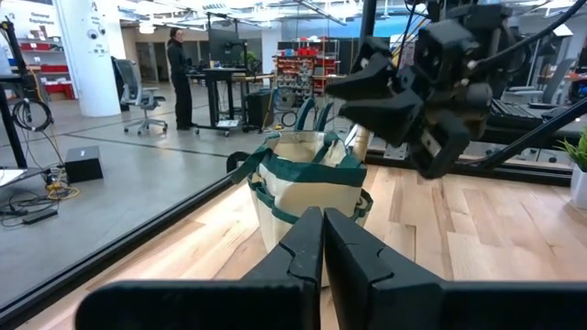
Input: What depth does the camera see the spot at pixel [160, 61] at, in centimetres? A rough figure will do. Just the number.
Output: 495
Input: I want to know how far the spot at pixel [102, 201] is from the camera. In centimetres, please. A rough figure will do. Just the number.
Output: 226
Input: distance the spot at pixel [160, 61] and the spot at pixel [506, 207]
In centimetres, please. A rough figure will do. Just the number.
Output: 547
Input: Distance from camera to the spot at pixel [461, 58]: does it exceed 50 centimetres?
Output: no
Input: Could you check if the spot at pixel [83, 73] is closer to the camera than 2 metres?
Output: no
